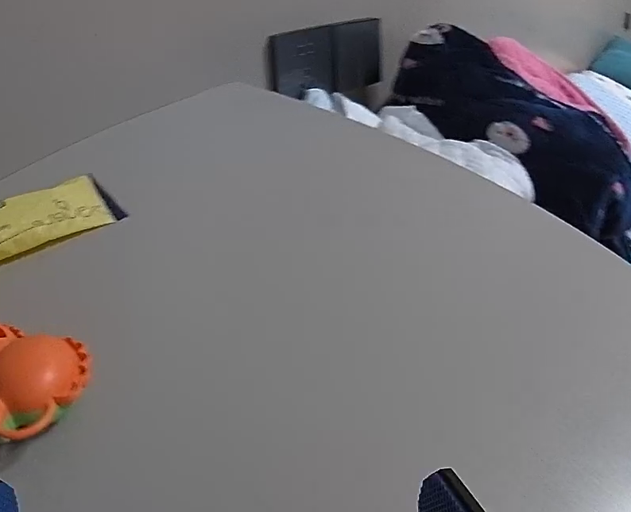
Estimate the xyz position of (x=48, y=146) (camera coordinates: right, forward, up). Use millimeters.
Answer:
(-204, 341, 95)

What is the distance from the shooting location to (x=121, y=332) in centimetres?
20.1

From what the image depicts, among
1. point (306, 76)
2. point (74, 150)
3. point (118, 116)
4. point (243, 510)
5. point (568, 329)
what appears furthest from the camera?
point (306, 76)

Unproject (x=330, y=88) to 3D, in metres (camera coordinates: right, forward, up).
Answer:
(0.024, 0.541, 0.193)

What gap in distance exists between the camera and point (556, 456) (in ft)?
0.539

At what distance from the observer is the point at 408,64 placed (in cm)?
53.6

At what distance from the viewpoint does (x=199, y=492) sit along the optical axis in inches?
5.79

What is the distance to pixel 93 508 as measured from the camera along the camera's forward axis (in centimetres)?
13.7

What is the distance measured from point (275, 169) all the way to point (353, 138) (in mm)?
74

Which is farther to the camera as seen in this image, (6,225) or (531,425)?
(6,225)

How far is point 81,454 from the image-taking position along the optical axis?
0.502 feet

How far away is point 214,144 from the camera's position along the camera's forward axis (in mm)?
342

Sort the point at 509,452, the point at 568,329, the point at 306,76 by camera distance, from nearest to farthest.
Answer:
the point at 509,452, the point at 568,329, the point at 306,76

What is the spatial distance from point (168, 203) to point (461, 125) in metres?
0.337

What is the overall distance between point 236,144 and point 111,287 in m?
0.158

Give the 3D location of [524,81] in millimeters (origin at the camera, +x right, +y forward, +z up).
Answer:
(241, 496, 203)

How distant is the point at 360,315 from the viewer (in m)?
0.216

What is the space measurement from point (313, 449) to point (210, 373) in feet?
0.172

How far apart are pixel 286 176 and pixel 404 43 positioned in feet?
1.391

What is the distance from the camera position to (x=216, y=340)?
200 millimetres

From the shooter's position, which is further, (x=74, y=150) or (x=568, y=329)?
(x=74, y=150)

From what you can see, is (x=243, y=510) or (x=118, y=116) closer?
(x=243, y=510)

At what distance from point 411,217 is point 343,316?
91 millimetres
